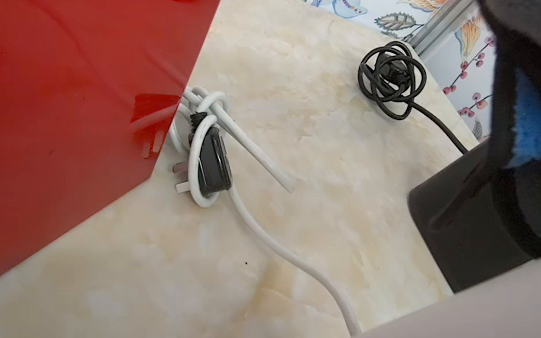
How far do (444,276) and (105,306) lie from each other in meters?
0.334

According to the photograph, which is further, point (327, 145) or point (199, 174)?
point (327, 145)

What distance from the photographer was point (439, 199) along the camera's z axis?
42.3 cm

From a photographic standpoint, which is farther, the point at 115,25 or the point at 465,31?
the point at 465,31

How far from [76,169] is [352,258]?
245mm

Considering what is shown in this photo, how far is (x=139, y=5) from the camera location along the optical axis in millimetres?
143

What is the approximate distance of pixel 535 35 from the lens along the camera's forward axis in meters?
0.117

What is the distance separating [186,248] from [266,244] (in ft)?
0.203

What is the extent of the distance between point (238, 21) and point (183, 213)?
285 mm

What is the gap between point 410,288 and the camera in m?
0.369

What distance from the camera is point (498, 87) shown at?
0.135 metres

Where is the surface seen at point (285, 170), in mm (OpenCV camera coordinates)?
(12, 1, 361)

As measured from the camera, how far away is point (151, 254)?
0.784ft

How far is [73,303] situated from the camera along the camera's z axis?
0.199m

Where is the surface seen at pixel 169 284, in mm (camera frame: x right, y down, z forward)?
(-64, 67, 235)

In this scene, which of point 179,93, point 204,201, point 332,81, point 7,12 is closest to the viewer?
point 7,12

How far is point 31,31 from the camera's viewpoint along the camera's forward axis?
11.1 centimetres

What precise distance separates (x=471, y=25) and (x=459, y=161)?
49.7cm

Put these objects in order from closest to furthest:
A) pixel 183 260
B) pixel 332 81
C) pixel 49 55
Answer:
pixel 49 55 < pixel 183 260 < pixel 332 81

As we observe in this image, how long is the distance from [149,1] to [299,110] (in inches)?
11.71

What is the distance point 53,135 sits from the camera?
149 mm

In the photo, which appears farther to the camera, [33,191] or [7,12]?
[33,191]

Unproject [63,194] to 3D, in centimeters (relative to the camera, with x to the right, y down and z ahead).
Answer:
(-10.5, 1.2, 18.5)
